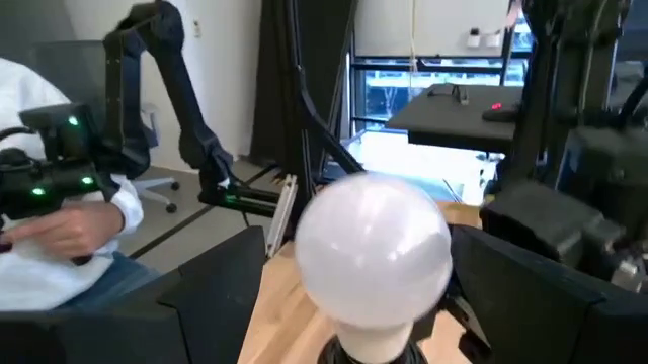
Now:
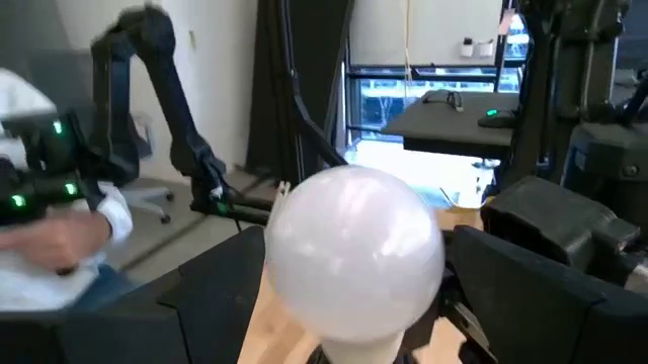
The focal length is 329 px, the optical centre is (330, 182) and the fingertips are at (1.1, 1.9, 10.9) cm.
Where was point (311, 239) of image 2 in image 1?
[333, 238]
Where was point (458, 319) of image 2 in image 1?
[458, 312]
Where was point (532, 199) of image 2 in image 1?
[527, 203]
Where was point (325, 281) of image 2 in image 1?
[346, 275]
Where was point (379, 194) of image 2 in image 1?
[395, 200]
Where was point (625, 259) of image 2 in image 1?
[610, 257]
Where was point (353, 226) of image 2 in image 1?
[372, 228]
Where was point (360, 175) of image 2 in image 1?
[378, 182]
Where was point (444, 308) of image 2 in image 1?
[445, 302]
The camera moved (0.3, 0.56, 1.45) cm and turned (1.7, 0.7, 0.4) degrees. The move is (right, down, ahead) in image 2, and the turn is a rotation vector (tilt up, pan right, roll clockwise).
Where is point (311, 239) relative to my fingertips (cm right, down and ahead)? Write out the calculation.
Same point in image 1: (333, 238)
Lens distortion: small, but the shift is too small to rely on once the turn is undone
Depth by eye ≈ 10.0 cm
Right of the camera = (x - centre x) × depth / focal length = (311 - 330) × 10.0 / 329 = -0.6 cm
Down from the camera = (y - centre y) × depth / focal length = (239 - 182) × 10.0 / 329 = 1.7 cm
From the fingertips = (right, down, depth) - fingertips = (-0.6, 1.7, 10.0) - (1.1, 1.9, 10.9) = (-1.7, -0.2, -0.9) cm
Would the fingertips close on that exact spot? yes
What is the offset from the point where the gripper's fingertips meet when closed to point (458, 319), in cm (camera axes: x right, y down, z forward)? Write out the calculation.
Same point in image 1: (458, 312)
Lens distortion: small
Without the rotation = (458, 312) rotated by (-1.7, -0.7, -0.4) degrees = (456, 322)
Parallax in y = 322 - 319 = 3 px, too small to triangulate
Depth by eye ≈ 19.9 cm
Right of the camera = (x - centre x) × depth / focal length = (458 - 330) × 19.9 / 329 = 7.7 cm
Down from the camera = (y - centre y) × depth / focal length = (319 - 182) × 19.9 / 329 = 8.3 cm
From the fingertips = (right, down, depth) - fingertips = (7.7, 8.3, 19.9) - (1.1, 1.9, 10.9) = (6.6, 6.4, 9.0) cm
Would the fingertips close on that exact spot? no
